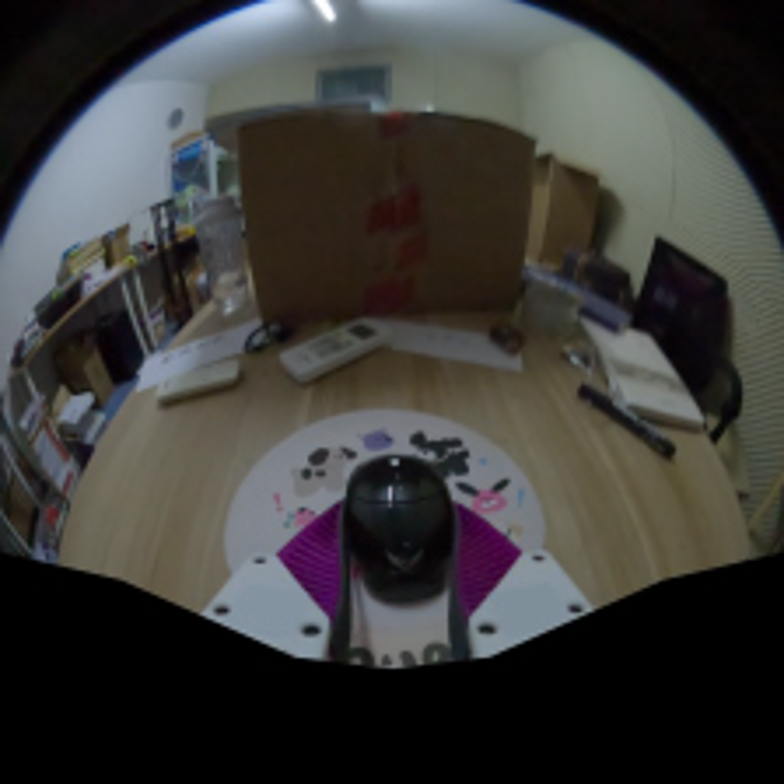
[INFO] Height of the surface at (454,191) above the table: 19.1 centimetres
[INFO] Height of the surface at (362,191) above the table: 18.9 centimetres
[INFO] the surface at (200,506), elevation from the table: 0.0 centimetres
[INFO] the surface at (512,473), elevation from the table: 0.0 centimetres
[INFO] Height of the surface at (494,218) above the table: 15.5 centimetres
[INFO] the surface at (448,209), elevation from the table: 16.3 centimetres
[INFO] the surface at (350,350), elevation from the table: 1.6 centimetres
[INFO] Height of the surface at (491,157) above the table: 25.2 centimetres
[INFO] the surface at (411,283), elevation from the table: 5.3 centimetres
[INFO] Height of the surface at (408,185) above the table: 19.7 centimetres
